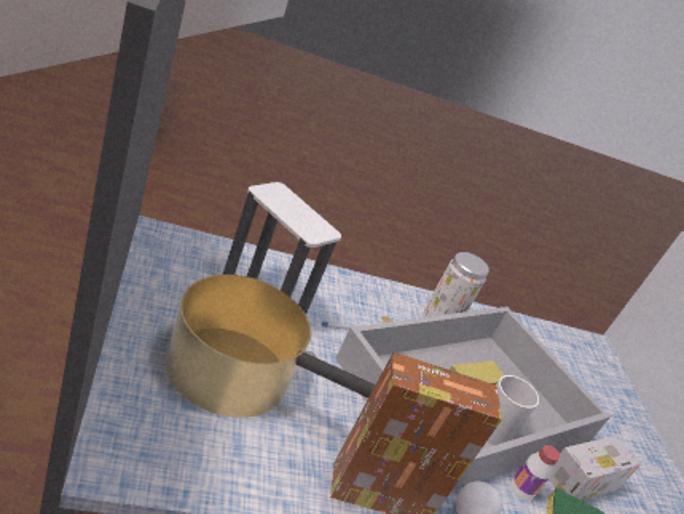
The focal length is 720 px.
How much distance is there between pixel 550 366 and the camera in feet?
4.436

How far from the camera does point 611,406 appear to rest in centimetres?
142.8

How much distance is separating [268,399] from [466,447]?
308mm

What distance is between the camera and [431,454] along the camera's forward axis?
3.070 ft

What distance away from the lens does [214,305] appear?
1165 millimetres

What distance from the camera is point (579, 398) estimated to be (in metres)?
1.302

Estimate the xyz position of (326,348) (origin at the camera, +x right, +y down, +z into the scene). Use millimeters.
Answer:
(-28, 162, 1261)

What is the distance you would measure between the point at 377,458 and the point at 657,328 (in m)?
0.837

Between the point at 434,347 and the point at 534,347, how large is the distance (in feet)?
0.643

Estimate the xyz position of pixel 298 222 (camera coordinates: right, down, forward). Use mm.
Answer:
(-69, -54, 1172)

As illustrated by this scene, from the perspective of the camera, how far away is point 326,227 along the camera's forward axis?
1191 mm

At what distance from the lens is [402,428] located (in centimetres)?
91.4

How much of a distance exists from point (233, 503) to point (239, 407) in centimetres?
15.4

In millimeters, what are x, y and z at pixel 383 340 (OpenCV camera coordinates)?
(73, 148, 1268)

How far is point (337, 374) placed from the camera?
102.5 centimetres

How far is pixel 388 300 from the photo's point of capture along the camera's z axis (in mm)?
1452

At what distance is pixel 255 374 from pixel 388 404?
21.4 centimetres

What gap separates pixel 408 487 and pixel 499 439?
28.2 centimetres
